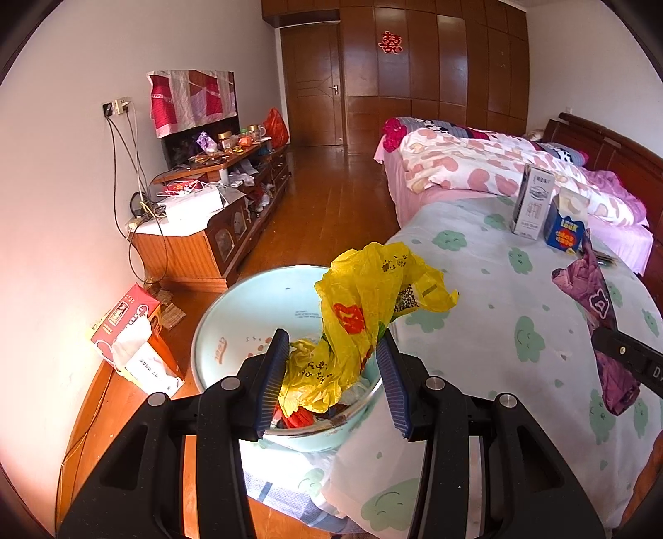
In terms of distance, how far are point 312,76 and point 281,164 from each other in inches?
87.24

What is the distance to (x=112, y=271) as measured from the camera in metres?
0.858

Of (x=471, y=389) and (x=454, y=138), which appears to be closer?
(x=471, y=389)

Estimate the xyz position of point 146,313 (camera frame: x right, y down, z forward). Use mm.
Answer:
(-726, 160, 798)

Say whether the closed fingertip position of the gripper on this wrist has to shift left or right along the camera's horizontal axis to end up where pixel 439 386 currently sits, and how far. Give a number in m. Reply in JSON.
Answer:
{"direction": "right", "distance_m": 0.035}

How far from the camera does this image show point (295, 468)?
30.5cm

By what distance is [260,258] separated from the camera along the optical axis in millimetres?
1392

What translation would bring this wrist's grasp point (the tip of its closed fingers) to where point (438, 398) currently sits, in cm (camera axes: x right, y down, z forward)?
(3.3, 0.4, -6.4)

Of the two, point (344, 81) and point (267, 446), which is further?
point (344, 81)

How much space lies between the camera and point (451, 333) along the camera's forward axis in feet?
0.738

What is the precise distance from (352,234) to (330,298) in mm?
1459

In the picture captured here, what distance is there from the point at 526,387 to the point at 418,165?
3.416 ft

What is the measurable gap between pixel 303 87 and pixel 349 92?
89.5 cm

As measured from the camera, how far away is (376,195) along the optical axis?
6.690ft

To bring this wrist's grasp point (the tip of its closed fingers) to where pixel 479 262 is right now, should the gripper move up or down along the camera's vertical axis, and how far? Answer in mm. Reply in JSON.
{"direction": "up", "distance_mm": 49}

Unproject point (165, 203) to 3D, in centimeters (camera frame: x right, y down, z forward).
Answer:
(-76.5, -31.6, 96.6)

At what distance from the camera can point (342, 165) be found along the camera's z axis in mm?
2779

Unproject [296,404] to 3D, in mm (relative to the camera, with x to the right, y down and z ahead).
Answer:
(-16, 59, 104)

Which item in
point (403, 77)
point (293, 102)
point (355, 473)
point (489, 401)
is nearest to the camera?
point (489, 401)

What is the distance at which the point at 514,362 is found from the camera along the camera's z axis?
0.192 m

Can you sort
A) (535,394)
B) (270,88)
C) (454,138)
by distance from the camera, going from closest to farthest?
(535,394) → (454,138) → (270,88)

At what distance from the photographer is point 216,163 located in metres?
1.091

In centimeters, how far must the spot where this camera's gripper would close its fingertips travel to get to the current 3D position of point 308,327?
27.2

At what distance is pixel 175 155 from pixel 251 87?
1.819m

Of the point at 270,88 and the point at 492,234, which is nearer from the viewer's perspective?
the point at 492,234

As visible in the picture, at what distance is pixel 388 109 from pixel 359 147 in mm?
691

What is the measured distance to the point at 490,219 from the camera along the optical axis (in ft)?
1.333
